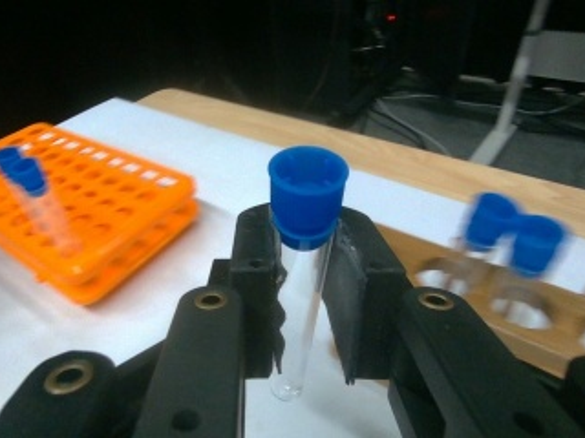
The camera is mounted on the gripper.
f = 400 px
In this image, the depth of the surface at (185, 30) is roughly 1463 millimeters.
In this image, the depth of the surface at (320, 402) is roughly 223 millimeters.
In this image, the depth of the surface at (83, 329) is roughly 264 millimeters.
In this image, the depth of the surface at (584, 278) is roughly 283 millimeters.
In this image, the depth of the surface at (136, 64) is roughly 1349 millimeters.
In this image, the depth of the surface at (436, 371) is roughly 57 millimeters.
